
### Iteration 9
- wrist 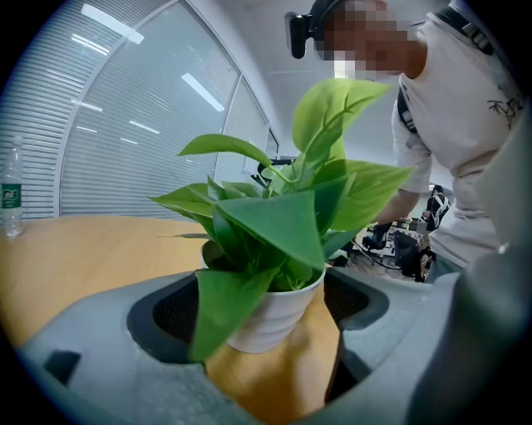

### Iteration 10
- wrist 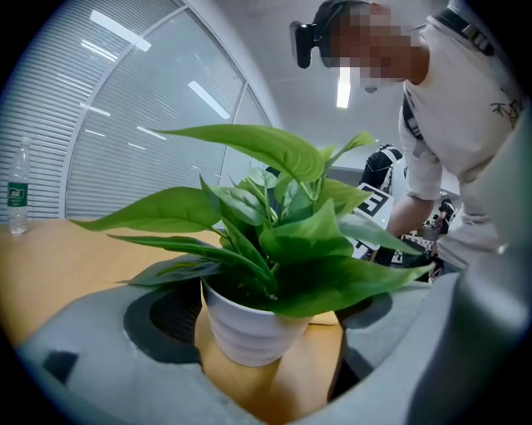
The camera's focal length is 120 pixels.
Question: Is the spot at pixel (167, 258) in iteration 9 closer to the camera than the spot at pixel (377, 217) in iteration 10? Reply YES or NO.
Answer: NO

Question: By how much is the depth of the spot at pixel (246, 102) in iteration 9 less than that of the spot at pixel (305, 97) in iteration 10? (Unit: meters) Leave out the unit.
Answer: 0.77


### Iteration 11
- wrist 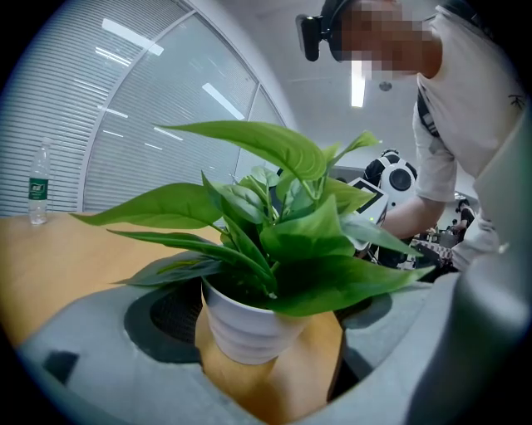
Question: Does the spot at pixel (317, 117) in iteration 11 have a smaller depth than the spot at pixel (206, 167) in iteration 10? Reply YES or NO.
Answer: NO

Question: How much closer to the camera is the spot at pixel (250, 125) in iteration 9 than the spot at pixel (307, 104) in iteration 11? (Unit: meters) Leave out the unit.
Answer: 0.74

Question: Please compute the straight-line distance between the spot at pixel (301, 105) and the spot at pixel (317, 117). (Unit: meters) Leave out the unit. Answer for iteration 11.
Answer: 0.48

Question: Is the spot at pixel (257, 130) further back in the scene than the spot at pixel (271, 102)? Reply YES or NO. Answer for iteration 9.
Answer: NO

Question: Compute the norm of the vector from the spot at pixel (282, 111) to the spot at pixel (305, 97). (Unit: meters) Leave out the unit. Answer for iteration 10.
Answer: 0.65

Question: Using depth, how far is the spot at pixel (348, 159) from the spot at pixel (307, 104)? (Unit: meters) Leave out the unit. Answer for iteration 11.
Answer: 1.60

